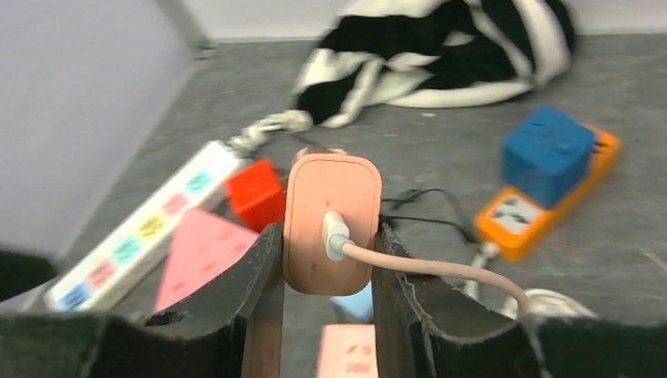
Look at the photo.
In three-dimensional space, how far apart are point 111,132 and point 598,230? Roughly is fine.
746 mm

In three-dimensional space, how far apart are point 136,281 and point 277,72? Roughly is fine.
386 mm

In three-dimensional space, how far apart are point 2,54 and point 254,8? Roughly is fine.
383 mm

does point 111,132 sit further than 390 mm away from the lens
yes

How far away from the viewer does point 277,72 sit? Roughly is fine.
736 mm

